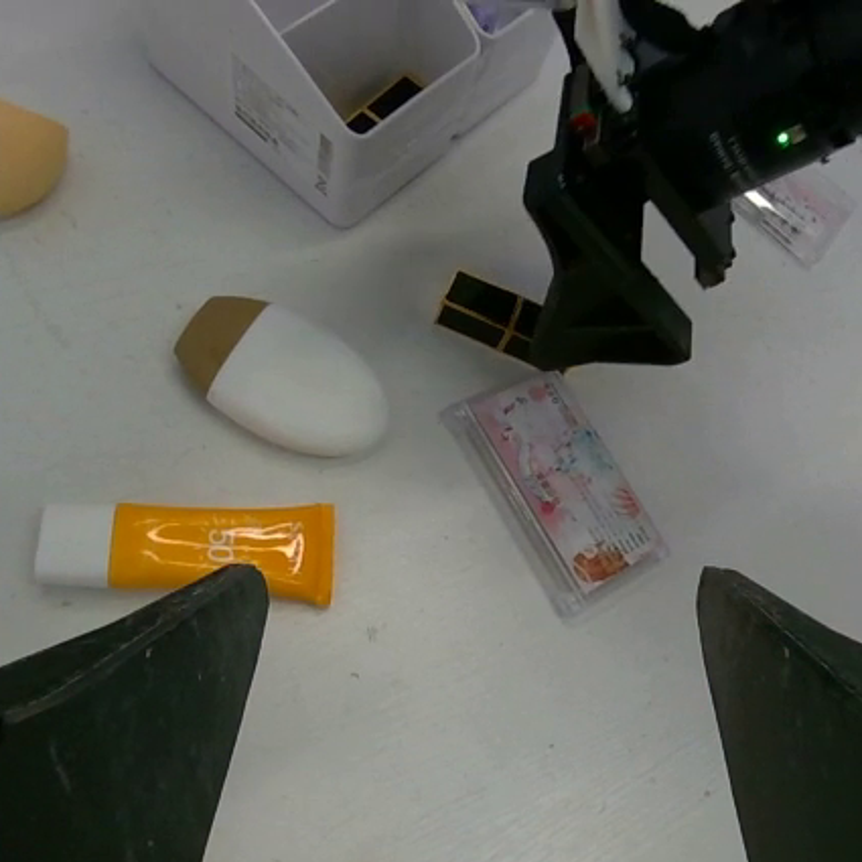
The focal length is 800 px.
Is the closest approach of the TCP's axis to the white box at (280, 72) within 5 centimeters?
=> no
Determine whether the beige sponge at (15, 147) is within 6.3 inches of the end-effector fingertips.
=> no
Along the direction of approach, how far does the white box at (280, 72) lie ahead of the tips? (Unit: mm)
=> about 277 millimeters
